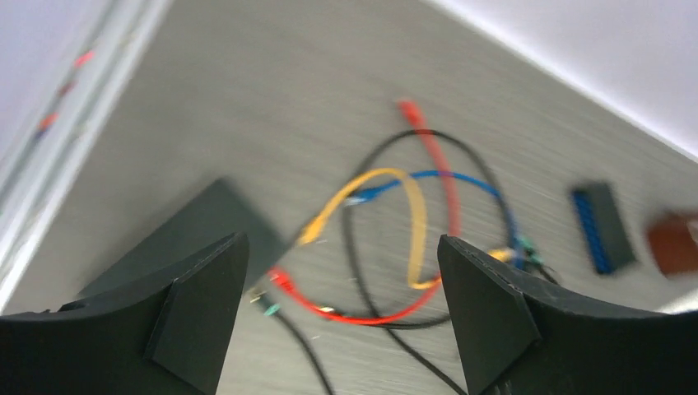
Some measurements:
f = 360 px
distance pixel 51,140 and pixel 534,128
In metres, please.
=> Roughly 0.615 m
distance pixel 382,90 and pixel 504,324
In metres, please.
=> Roughly 0.415 m
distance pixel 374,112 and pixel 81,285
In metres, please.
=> Roughly 0.358 m
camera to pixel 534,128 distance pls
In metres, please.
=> Roughly 0.554 m
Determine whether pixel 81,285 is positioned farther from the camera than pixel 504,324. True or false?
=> True
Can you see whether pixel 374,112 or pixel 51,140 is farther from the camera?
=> Pixel 374,112
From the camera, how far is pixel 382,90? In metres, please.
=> Roughly 0.465 m
